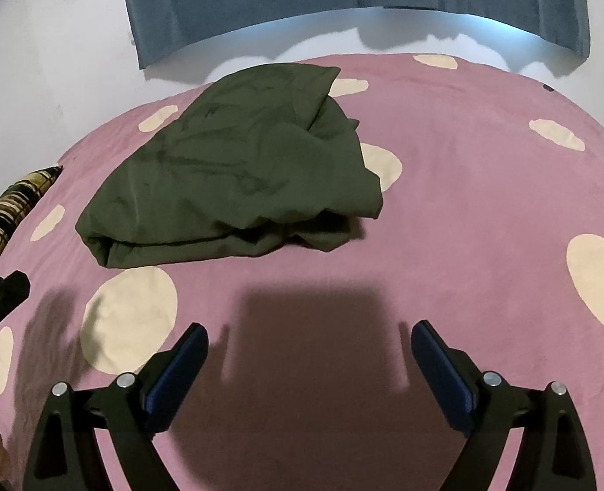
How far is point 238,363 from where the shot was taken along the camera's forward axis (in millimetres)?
141

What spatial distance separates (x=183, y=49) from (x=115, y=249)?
0.805m

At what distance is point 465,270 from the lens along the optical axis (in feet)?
0.495

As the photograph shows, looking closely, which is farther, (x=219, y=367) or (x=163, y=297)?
(x=163, y=297)

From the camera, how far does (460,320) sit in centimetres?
13.1

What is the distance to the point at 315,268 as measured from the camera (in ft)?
0.572

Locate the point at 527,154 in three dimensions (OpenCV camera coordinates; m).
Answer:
(0.252, -0.106, 0.206)

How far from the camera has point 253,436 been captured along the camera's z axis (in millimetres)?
111

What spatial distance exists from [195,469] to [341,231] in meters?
0.178

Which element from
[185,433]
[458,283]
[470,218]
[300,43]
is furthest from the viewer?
[300,43]

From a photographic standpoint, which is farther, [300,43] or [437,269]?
[300,43]

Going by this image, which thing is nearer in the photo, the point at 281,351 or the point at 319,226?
the point at 281,351

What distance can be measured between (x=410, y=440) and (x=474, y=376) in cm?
6.1

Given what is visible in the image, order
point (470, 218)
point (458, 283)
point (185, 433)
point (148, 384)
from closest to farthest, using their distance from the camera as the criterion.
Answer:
point (148, 384), point (185, 433), point (458, 283), point (470, 218)

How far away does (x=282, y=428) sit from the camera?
112mm

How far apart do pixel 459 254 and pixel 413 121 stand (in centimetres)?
19.2

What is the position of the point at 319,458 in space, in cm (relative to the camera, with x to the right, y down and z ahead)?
(0.8, 10.2, 9.8)

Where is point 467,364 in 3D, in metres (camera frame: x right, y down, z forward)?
(0.055, 0.039, 0.070)

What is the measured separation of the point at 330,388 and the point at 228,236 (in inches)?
4.79

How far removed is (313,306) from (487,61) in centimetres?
88.6

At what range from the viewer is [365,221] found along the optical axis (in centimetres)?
19.3

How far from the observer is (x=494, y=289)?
0.449 feet

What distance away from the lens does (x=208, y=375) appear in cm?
13.9
